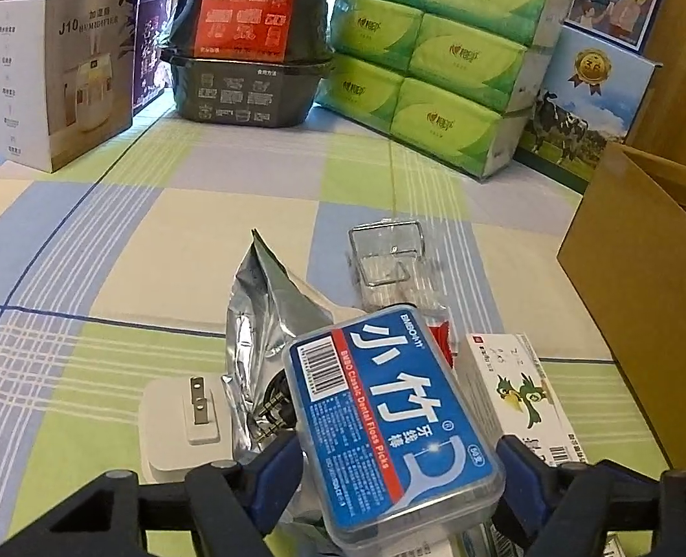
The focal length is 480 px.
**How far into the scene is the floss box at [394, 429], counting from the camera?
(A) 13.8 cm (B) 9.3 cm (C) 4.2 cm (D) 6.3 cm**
A

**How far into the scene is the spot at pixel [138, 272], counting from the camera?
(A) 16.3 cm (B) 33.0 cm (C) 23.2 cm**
B

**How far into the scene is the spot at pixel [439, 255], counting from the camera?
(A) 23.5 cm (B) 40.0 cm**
B

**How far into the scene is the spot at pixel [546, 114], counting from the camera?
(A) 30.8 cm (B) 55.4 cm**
B

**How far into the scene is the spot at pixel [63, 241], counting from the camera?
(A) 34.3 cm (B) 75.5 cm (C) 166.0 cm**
A

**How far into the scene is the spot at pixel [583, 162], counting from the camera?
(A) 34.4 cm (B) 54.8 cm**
B

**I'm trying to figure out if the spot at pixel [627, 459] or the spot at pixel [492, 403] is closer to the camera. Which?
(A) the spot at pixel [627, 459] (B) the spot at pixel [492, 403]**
B

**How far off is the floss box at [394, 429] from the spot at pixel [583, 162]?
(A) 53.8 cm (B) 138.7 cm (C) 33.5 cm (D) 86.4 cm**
A

